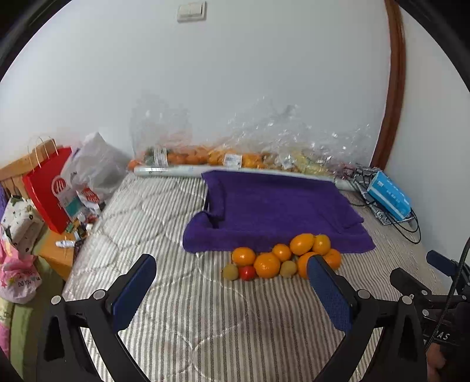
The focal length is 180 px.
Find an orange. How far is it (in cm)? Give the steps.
Pixel: (266, 264)
Opposite edges: (255, 270), (279, 260)
Size in the image = √((279 - 255)² + (270 - 260)²) = 26 px
Real size ≈ 3.9 cm
Distance from the camera = focal length · real size / size in the image = 180 · 3.9 / 26 = 27.0 cm
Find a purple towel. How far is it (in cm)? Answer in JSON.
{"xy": [255, 211], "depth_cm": 38.4}
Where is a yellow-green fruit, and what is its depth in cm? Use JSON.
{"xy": [288, 271], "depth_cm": 25.7}
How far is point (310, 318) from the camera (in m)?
0.21
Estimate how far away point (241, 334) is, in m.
0.19
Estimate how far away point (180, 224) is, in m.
0.35
